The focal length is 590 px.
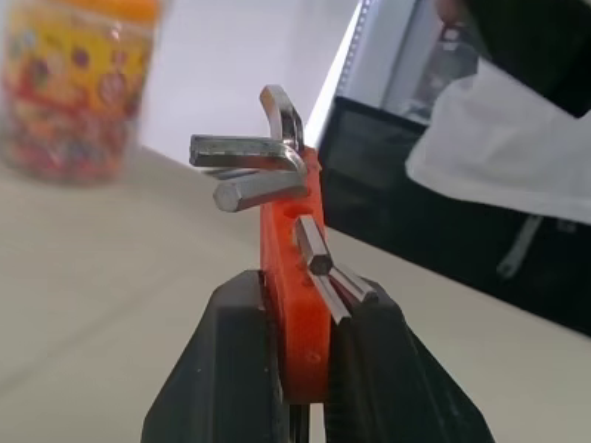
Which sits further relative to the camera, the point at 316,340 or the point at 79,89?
the point at 79,89

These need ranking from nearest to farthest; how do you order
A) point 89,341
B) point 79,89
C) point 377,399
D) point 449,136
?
point 377,399, point 89,341, point 79,89, point 449,136

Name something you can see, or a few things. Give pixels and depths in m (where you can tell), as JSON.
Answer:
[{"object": "person", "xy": [503, 148]}, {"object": "hex key holder", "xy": [293, 270], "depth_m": 0.082}]

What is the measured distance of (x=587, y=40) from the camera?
189mm

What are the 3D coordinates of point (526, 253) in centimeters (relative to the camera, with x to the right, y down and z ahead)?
(32.7, 4.6, 85.6)

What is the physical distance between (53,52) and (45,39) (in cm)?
1.3

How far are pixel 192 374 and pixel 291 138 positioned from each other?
4.5cm

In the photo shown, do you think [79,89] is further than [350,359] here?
Yes

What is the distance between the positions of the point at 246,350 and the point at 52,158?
1.773 feet

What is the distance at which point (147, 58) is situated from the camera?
548 millimetres

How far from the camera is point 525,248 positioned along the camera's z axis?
854 millimetres

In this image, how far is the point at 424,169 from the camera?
0.876m

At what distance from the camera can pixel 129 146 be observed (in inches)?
23.54

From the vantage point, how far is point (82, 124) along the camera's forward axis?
21.15 inches

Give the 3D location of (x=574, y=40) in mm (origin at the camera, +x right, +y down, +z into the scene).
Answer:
(85, -56, 189)

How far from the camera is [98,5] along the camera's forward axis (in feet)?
1.612

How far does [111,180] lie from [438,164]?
0.479 m

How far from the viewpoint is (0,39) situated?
1.745 feet
